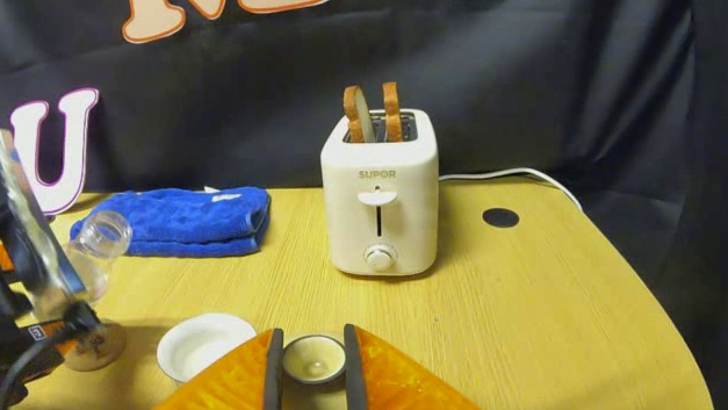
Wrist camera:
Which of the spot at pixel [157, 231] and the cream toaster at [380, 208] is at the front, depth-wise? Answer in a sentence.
Weighing the spot at pixel [157, 231] against the cream toaster at [380, 208] for camera distance, the nearer is the cream toaster at [380, 208].

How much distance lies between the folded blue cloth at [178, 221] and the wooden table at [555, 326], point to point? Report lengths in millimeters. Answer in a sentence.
Taking depth into account, the folded blue cloth at [178, 221] and the wooden table at [555, 326] are 539 mm apart.

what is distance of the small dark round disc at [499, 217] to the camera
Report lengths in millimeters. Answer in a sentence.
The small dark round disc at [499, 217] has a depth from the camera of 525 mm.

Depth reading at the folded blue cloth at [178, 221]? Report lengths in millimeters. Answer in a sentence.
Measured from the camera, the folded blue cloth at [178, 221] is 529 mm away.

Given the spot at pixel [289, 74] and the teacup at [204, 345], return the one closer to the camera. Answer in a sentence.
When the spot at pixel [289, 74] and the teacup at [204, 345] are compared by distance to the camera, the closer is the teacup at [204, 345].

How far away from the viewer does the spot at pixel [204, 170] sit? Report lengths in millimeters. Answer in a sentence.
The distance between the lens and the spot at pixel [204, 170] is 668 mm.

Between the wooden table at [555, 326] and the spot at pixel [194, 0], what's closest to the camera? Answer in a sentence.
Of the wooden table at [555, 326] and the spot at pixel [194, 0], nearest the camera position is the wooden table at [555, 326].

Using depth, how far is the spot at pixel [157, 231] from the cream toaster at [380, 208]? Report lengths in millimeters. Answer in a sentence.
Between the spot at pixel [157, 231] and the cream toaster at [380, 208], the distance is 333 mm.

